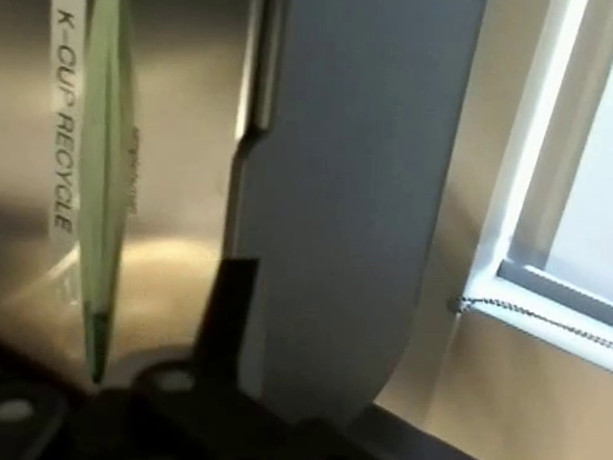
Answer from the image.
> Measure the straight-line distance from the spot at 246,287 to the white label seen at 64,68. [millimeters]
133 mm
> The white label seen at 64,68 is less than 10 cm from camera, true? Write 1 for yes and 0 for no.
0
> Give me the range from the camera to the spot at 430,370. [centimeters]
90.6 cm
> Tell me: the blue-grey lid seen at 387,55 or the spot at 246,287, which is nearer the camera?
the spot at 246,287
